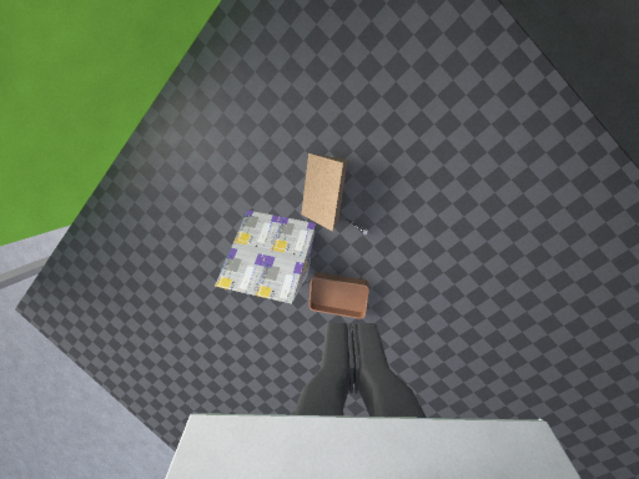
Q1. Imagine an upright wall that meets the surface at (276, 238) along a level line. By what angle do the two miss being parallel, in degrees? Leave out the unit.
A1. 40

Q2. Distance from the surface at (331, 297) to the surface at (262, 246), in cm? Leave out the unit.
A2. 12.9

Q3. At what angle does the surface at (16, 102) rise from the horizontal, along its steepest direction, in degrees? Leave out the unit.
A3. 90

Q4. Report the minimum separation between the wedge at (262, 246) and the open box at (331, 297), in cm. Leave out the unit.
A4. 0.8

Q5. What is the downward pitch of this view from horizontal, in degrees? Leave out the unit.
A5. 69

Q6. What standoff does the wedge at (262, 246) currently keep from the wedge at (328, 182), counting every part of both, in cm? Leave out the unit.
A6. 0.9

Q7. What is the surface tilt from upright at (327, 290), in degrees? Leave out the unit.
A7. 90

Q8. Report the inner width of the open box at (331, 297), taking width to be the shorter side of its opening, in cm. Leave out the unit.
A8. 5.0

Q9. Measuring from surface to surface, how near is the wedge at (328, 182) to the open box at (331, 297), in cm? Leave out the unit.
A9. 8.1

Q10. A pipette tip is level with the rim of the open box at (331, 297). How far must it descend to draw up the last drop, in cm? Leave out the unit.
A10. 1.6

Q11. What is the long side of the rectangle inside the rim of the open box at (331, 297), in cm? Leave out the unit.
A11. 7.9

